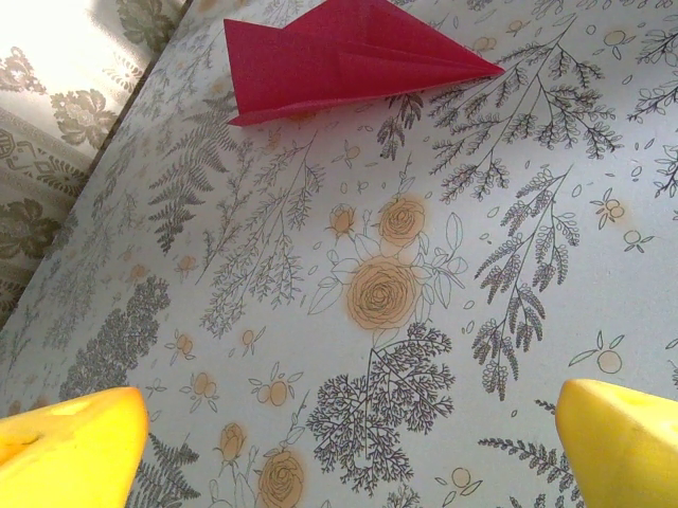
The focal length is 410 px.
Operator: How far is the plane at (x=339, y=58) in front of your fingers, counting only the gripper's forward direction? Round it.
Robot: Approx. 22 centimetres.
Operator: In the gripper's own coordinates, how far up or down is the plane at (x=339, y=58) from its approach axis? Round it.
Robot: Up: 7 centimetres.
